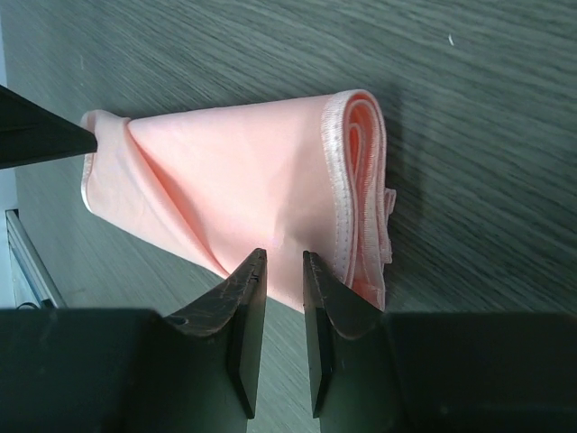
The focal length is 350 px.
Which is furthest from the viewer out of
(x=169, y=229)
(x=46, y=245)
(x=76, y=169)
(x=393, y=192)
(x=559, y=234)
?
(x=46, y=245)

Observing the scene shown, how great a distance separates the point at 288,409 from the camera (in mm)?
195

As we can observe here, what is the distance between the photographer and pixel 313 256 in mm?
133

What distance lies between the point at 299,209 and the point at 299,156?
0.070ft

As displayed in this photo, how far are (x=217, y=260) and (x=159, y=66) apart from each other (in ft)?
0.408

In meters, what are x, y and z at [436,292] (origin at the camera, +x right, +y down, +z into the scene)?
(0.052, 0.027, 0.124)

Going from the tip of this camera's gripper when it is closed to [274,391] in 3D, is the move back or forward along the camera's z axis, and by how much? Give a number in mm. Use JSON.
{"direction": "forward", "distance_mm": 50}

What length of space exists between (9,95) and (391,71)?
23.7cm

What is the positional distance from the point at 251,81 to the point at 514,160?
114mm

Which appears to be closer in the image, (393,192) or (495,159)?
(495,159)

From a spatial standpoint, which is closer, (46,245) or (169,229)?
(169,229)

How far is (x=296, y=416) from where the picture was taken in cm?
19.1

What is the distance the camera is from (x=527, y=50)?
0.094 metres

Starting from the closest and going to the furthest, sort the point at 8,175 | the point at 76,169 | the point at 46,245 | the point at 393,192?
the point at 393,192, the point at 76,169, the point at 46,245, the point at 8,175

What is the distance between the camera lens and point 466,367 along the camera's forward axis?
31 millimetres

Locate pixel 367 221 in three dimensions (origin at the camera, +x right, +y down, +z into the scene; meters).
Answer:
(0.027, 0.002, 0.123)

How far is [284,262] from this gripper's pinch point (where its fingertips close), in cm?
0.5

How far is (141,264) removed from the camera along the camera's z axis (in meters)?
0.286

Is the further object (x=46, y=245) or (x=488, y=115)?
(x=46, y=245)

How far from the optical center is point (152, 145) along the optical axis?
202 mm

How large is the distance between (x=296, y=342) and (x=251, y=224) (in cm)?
6.5

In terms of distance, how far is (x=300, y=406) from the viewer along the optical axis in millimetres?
187

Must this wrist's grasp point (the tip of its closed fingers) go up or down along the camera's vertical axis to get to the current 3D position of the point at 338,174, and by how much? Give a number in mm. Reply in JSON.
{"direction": "up", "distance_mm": 32}

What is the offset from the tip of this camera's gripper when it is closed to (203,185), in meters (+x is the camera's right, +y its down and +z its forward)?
(-0.042, -0.034, 0.032)

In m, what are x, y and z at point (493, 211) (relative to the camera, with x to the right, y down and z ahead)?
(0.062, -0.001, 0.107)

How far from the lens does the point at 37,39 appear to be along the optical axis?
346 mm

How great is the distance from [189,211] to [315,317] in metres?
0.129
